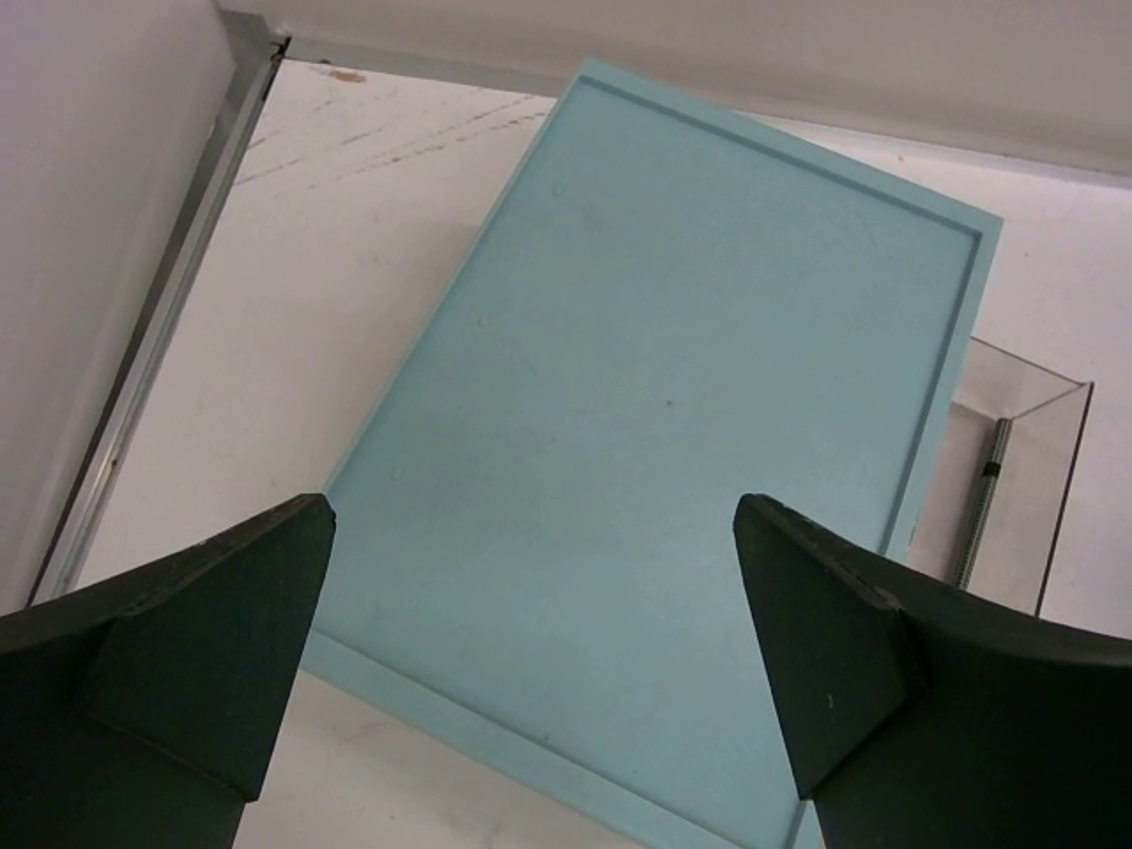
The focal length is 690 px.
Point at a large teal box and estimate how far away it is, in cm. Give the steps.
Location: (701, 310)
Opposite edges: (525, 781), (778, 133)
Apparent size = √((778 − 525)² + (781 − 133)²) = 696 px
Actual size ≈ 31.8 cm
Depth = focal length × actual size ÷ apparent size = 690 × 31.8 ÷ 696 = 31.5 cm
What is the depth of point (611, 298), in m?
0.320
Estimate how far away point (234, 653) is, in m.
0.104
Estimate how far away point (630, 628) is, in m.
0.274
